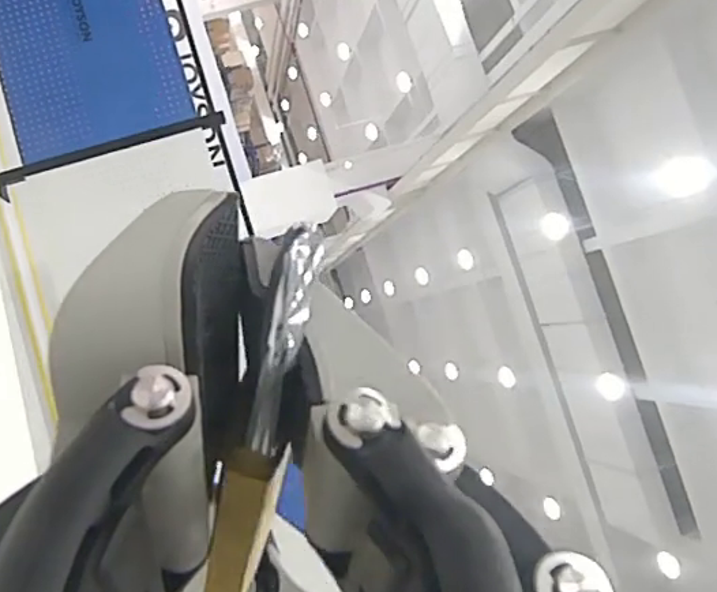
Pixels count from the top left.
(1) i need the depth for the surface at (401, 23)
Solution: Along the camera's viewing axis, the surface at (401, 23) is 27.3 ft out.
(2) Less than 6.2 ft from the camera: is that where the surface at (139, 26) is? (yes/no)
Solution: No
(3) From the camera, how far is the surface at (472, 59)?
Solution: From the look of it, the surface at (472, 59) is 26.4 ft from the camera.
